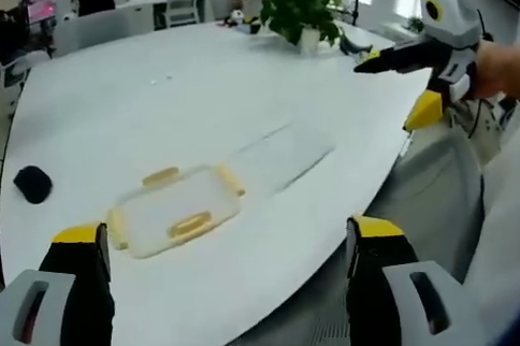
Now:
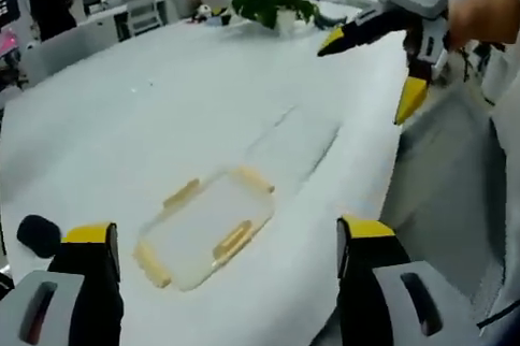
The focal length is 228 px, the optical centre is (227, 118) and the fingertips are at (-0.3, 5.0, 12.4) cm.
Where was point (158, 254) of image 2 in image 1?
[125, 223]
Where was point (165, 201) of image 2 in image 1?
[144, 179]
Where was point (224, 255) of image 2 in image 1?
[178, 235]
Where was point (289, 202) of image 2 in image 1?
[257, 207]
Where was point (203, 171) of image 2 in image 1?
[188, 163]
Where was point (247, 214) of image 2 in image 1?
[213, 208]
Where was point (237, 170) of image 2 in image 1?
[217, 169]
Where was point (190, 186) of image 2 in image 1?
[168, 172]
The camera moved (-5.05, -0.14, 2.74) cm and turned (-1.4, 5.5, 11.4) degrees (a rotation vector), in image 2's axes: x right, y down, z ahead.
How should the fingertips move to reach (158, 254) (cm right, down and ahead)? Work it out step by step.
Same point in image 1: (125, 223)
Lens distortion: noticeable, but triangulation still works here
Without the rotation = (125, 223) rotated by (1.4, -5.5, -11.4) degrees = (123, 242)
Parallax in x = 123 - 158 = -35 px
Pixels from centre = 123 - 227 = -104 px
Depth = (focal length × move right - pixels from centre × move ahead) / parallax = (228 × (-5.05) - (-104) × 2.74) / (-35) = (-1151.4 - (-284.96)) / (-35) = -866.44 / (-35) = 24.8 cm
Right of the camera ≈ -8.9 cm
Down from the camera ≈ 17.8 cm
Offset = (right, down, depth) - fingertips = (-8.9, 17.8, 24.8) - (-0.3, 5.0, 12.4) = (-8.6, 12.8, 12.4) cm
Between the fingers? no
